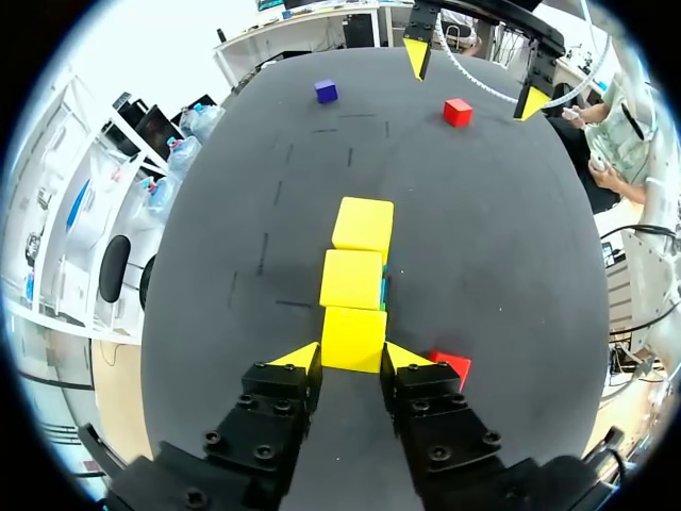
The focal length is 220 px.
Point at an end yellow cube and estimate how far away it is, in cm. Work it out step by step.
Position in the image: (353, 339)
Opposite edges: (321, 337), (383, 343)
Size in the image = √((383 − 321)² + (343 − 337)²) = 62 px
Physical size ≈ 3.1 cm
Depth = focal length × physical size ÷ size in the image = 220 × 3.1 ÷ 62 = 11.0 cm
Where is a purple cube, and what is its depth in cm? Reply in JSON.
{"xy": [327, 93], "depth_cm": 28.8}
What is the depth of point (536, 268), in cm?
18.0
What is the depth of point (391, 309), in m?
0.193
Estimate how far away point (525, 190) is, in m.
0.210
